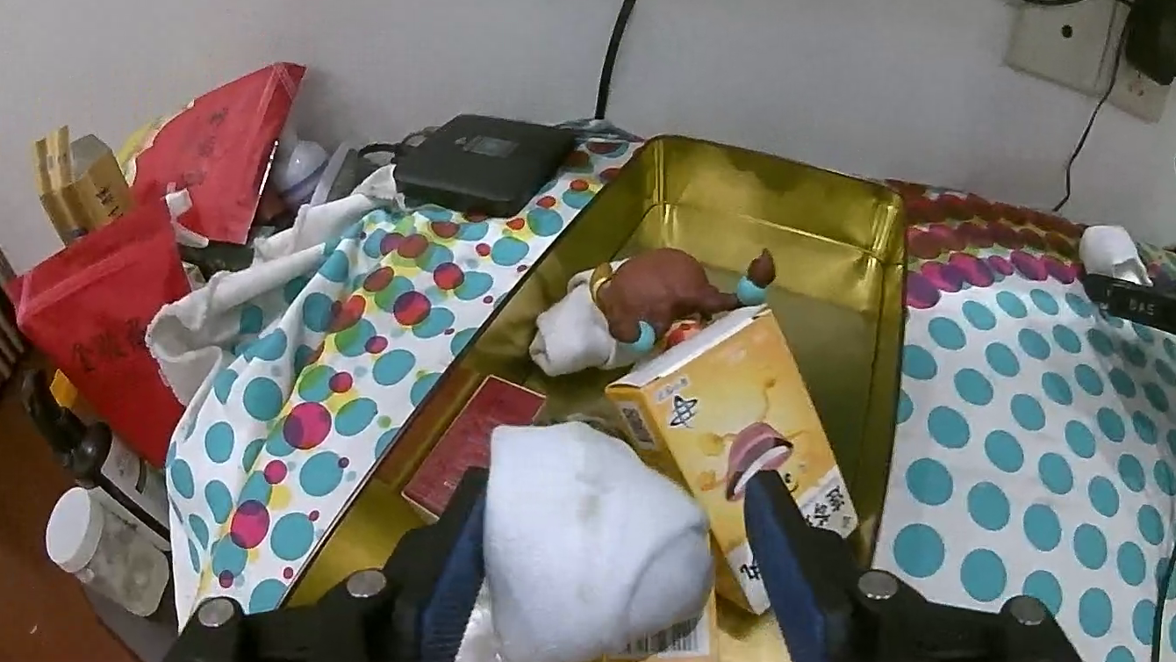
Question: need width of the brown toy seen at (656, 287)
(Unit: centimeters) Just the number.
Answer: 4.2

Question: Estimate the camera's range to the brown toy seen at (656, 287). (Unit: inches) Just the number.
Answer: 7.9

